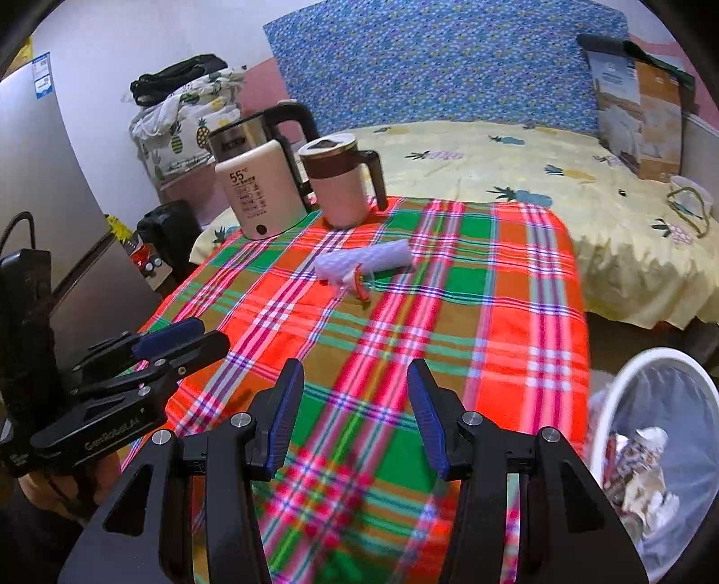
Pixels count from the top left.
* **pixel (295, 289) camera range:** 34.0 cm.
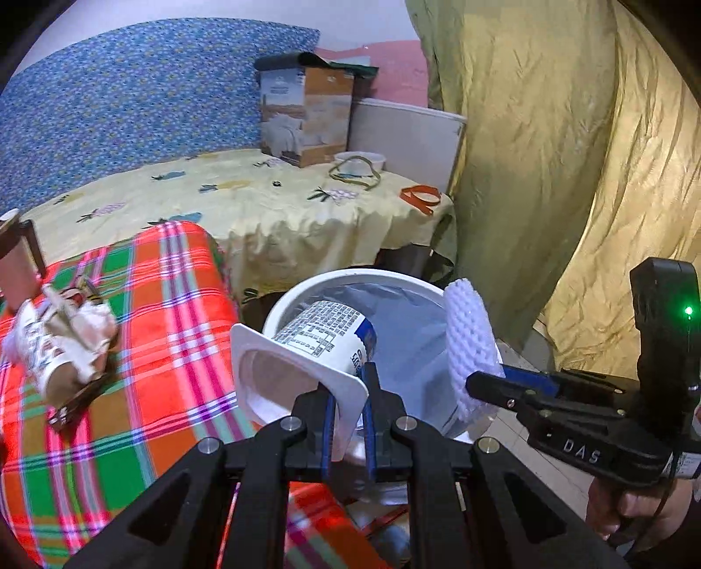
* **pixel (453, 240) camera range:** 100.9 cm.
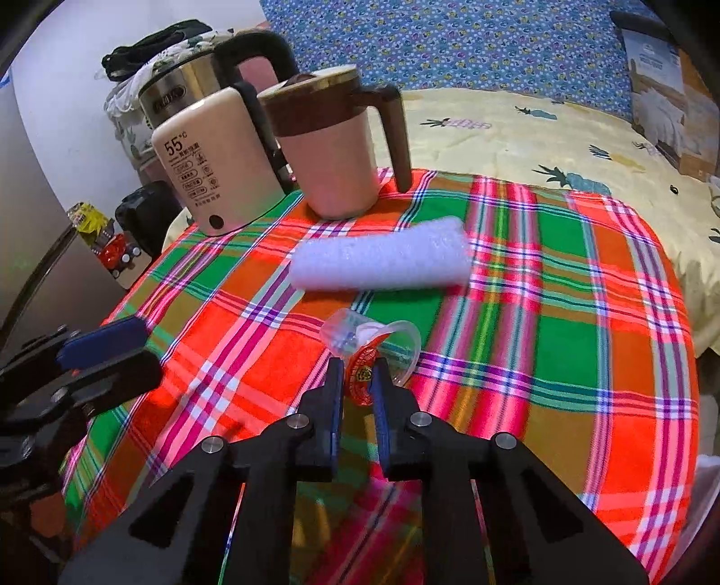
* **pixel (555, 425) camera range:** 9.6 cm.
